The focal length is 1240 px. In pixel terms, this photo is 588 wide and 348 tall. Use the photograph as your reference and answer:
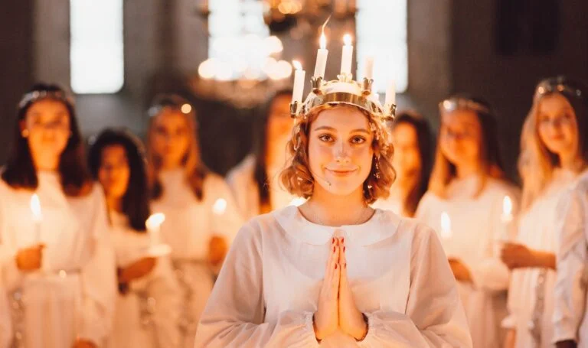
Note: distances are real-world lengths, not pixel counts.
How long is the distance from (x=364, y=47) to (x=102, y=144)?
1110 cm

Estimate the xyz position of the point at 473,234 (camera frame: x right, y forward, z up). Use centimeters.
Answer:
(102, 703, -34)

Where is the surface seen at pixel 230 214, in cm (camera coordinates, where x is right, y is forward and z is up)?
(-41, 801, -26)

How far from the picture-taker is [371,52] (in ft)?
60.4

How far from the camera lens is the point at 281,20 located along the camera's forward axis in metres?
10.1

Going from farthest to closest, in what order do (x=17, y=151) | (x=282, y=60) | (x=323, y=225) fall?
1. (x=282, y=60)
2. (x=17, y=151)
3. (x=323, y=225)

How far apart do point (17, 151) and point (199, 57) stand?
454 inches

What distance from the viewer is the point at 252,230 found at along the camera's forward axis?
405 centimetres

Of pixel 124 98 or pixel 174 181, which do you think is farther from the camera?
pixel 124 98

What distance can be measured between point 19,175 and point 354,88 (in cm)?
304

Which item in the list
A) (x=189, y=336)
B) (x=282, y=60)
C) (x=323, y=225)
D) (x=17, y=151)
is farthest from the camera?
(x=282, y=60)

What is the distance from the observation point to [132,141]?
7613 millimetres

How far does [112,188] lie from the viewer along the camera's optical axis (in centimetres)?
759

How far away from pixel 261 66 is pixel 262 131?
7.24 m

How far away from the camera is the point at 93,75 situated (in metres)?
18.1

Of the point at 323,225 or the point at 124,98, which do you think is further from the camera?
the point at 124,98

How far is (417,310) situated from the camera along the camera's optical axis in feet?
13.1

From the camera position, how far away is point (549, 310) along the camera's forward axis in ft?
20.3

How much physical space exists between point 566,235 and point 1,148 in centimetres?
1054

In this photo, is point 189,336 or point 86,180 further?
point 189,336

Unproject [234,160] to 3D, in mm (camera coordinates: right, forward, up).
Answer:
(-839, 17469, 195)

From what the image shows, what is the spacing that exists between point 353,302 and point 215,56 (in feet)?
46.9

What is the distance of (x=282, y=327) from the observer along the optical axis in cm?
381
